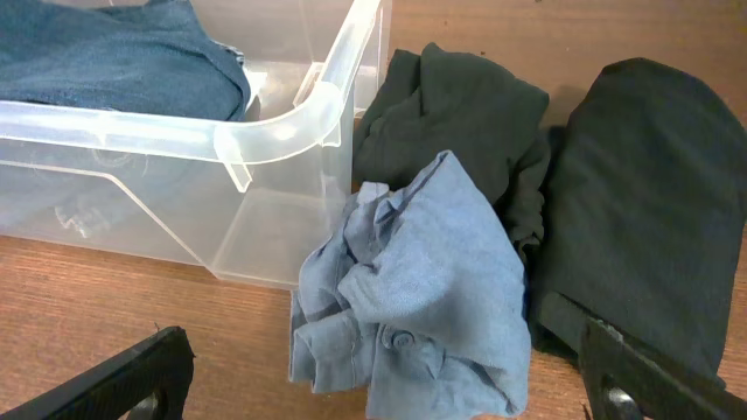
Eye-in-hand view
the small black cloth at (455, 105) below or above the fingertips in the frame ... above
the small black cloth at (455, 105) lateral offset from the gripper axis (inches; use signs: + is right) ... +2.3
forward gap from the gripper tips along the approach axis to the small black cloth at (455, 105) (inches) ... 7.8
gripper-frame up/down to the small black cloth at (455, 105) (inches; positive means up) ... +1.1
